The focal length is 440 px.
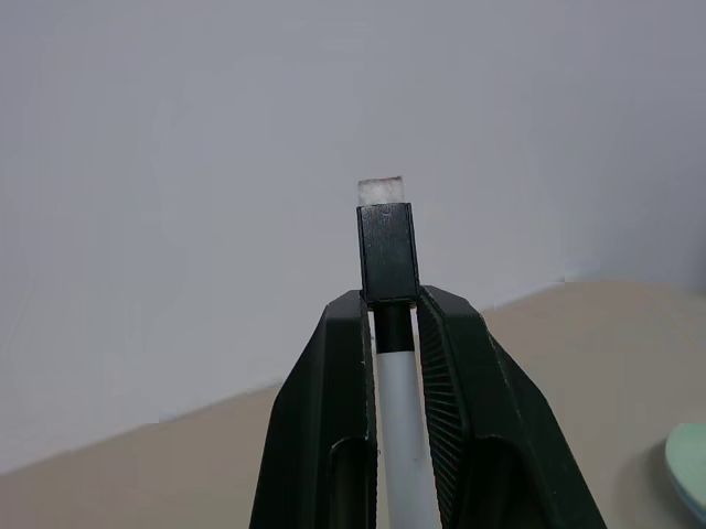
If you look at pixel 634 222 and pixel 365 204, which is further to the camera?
pixel 634 222

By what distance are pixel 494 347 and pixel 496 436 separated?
0.055ft

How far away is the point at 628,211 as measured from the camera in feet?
2.76

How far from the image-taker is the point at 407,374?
0.10 metres

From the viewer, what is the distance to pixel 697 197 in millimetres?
902

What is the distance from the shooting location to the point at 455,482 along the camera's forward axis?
0.06 meters

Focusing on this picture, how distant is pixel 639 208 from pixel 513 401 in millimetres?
968

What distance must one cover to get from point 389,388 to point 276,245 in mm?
484

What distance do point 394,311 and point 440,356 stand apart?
2.8 cm

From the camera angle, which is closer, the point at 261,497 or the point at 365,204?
the point at 261,497

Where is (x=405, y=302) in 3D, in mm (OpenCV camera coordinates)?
(12, 8, 100)

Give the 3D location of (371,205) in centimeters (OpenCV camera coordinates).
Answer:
(0.5, -1.5, 10.4)

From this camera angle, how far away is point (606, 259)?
84.0 centimetres

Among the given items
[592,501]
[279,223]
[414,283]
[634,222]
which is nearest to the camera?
[592,501]

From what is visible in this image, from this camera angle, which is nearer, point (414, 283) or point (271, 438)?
point (271, 438)

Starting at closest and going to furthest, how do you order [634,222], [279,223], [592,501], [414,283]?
[592,501]
[414,283]
[279,223]
[634,222]

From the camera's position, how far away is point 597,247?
0.83m

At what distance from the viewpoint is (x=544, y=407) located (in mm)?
64

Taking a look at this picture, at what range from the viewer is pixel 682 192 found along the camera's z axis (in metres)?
0.88

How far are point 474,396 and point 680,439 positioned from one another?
1.213ft

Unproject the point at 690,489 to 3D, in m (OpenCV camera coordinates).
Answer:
(0.227, 0.150, 0.289)

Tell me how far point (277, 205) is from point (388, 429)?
0.48 meters

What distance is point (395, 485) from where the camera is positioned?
9.5 centimetres
